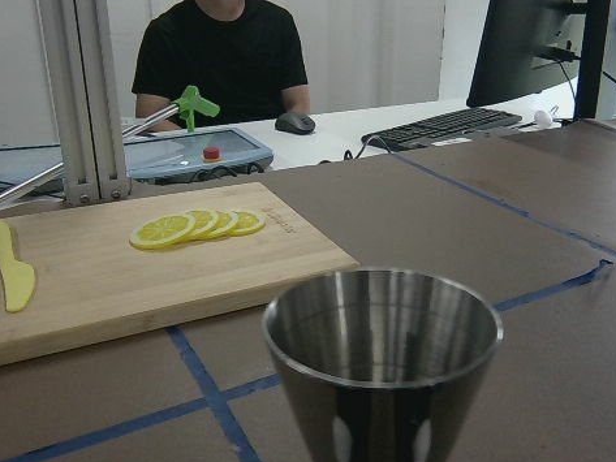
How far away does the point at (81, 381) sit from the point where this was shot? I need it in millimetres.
Maybe 391 millimetres.
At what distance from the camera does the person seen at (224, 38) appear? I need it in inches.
Looks like 67.6 inches.
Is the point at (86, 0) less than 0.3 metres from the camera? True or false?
False
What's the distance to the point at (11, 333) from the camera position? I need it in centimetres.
41.1 centimetres or so.
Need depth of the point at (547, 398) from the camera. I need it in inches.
Its depth is about 14.5 inches.
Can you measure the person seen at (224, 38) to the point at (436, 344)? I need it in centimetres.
My estimate is 169.6 centimetres.
